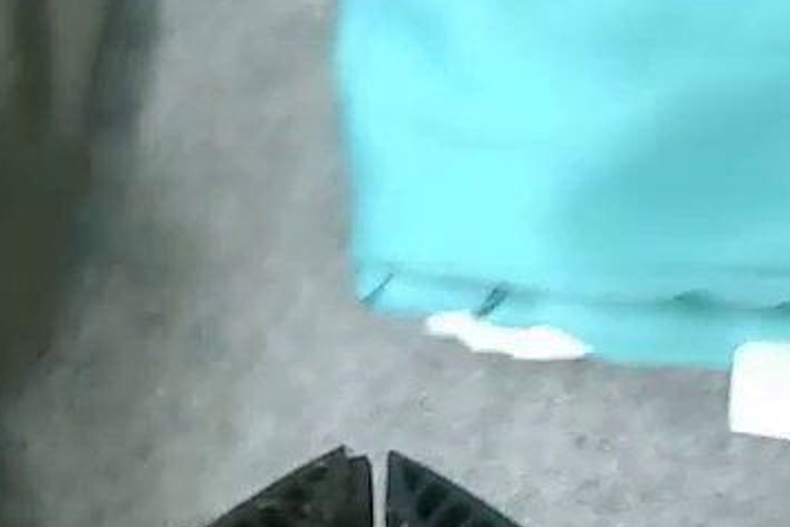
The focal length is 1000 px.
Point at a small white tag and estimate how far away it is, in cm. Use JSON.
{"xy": [769, 395], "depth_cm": 20.3}
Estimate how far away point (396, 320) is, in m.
0.252
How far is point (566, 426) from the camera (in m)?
0.257
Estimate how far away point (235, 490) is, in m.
0.259
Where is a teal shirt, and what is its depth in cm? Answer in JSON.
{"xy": [691, 95], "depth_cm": 20.5}
